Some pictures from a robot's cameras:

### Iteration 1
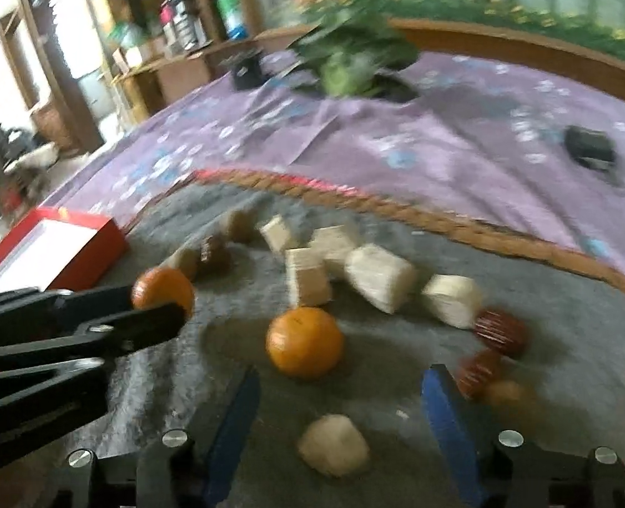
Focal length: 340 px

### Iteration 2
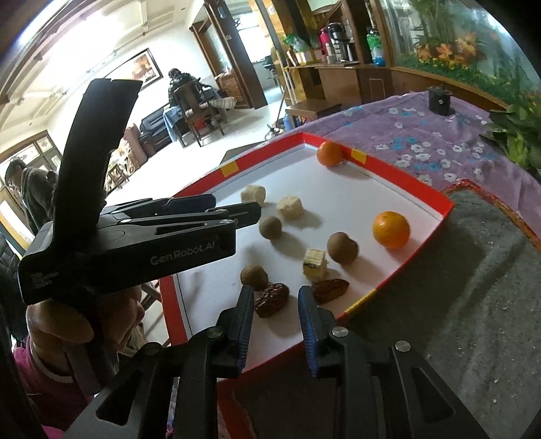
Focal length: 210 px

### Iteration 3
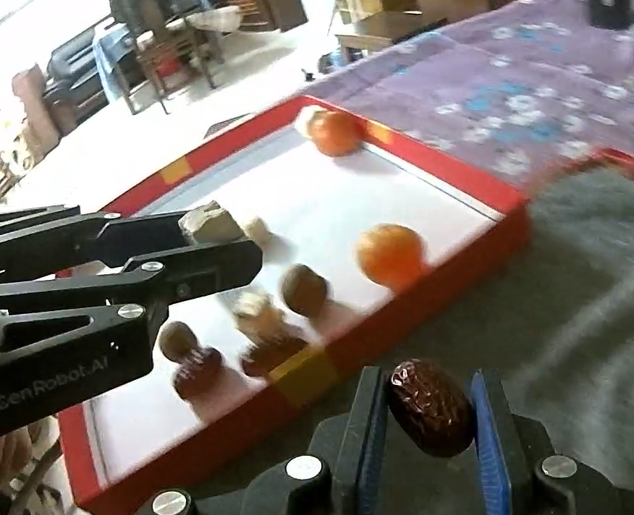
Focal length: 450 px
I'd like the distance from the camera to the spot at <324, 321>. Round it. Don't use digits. Twenty-two centimetres
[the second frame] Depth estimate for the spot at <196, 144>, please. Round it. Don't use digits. Two hundred eighty-five centimetres
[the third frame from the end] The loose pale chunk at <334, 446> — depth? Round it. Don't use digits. Twelve centimetres
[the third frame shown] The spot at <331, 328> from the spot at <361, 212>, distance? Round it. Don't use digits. Nine centimetres
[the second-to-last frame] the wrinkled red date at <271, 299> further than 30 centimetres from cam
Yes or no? No
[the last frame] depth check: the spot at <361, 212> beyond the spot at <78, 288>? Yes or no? Yes
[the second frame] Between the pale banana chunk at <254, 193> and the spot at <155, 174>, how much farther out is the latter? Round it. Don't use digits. Two hundred forty-eight centimetres
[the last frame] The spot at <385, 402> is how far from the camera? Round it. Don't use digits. Eleven centimetres
